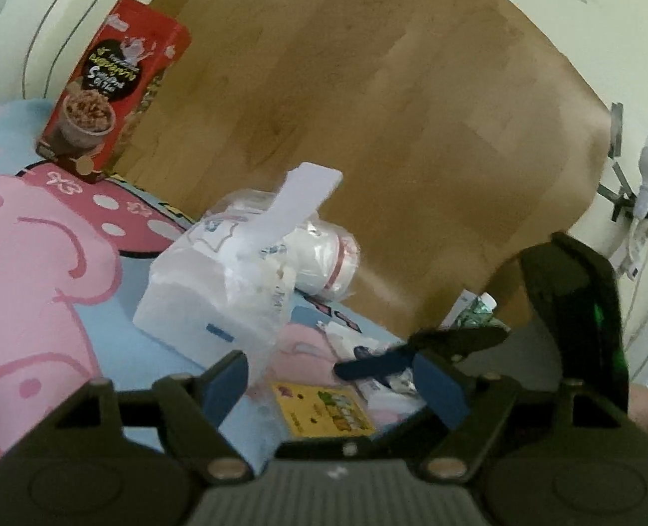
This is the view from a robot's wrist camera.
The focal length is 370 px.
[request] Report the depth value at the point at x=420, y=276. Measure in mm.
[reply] Approximately 547 mm
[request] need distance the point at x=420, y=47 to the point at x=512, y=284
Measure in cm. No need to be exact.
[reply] Approximately 40 cm
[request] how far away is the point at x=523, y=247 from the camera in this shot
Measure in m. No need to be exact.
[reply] Approximately 0.54 m
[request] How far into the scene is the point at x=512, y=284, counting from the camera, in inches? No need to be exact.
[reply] Approximately 22 in
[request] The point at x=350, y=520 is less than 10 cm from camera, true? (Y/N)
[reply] Y
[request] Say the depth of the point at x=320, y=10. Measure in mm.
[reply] Approximately 418 mm
